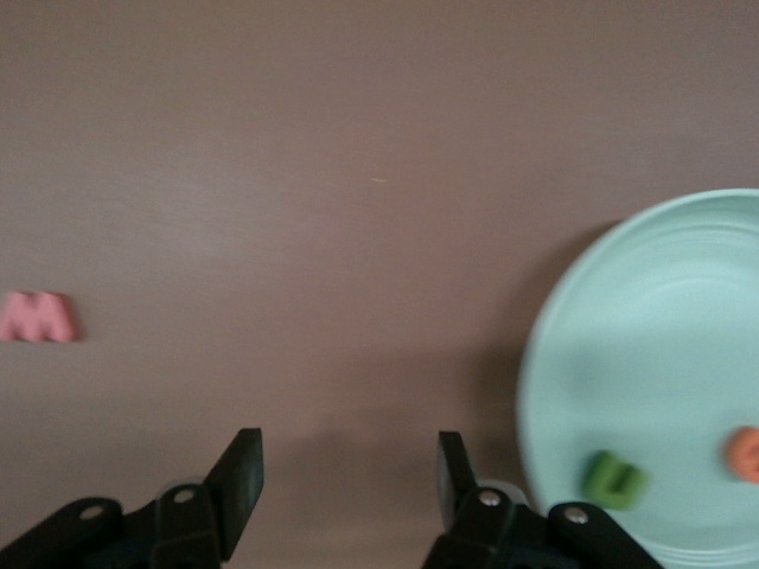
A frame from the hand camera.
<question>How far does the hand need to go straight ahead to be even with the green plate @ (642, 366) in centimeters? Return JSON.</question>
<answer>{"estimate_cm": 6.2}</answer>
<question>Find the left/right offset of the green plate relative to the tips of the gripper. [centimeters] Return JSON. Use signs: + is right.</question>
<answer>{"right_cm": 14.0}</answer>
